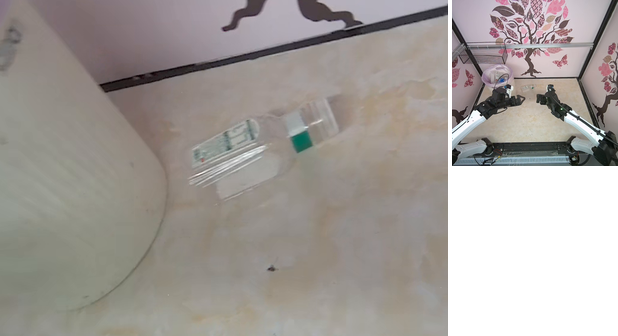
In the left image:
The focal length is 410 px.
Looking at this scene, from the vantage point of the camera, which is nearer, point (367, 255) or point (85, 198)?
point (367, 255)

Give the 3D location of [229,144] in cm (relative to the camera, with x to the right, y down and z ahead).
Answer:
(0.8, -2.1, 41.6)

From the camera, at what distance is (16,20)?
0.349m

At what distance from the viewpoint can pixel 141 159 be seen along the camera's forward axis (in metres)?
0.477

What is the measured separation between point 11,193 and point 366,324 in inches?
11.95

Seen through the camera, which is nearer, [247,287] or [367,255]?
[367,255]

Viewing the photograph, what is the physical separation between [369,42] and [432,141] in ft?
0.542

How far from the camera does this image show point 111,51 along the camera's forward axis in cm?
69.5

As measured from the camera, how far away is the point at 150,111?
2.048 ft

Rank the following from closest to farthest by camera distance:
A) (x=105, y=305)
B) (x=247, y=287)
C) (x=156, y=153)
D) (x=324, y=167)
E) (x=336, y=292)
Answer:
1. (x=336, y=292)
2. (x=247, y=287)
3. (x=324, y=167)
4. (x=105, y=305)
5. (x=156, y=153)

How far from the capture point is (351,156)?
411mm

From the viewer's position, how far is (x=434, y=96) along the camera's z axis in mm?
401

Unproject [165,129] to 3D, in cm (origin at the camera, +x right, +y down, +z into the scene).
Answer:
(-7.7, -4.9, 58.3)

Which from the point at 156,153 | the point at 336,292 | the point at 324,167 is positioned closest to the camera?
the point at 336,292

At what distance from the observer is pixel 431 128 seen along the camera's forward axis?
0.382 m

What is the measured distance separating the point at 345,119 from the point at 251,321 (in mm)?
227

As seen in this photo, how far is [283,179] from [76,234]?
212 millimetres

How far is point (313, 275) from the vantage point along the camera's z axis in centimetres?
36.0

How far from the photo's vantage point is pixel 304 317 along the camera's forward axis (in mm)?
344

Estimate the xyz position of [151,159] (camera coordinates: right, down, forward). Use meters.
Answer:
(-0.085, -0.008, 0.509)

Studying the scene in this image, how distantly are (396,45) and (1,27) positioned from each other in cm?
39.2

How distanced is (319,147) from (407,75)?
0.404 feet

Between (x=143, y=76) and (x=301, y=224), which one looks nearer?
(x=301, y=224)
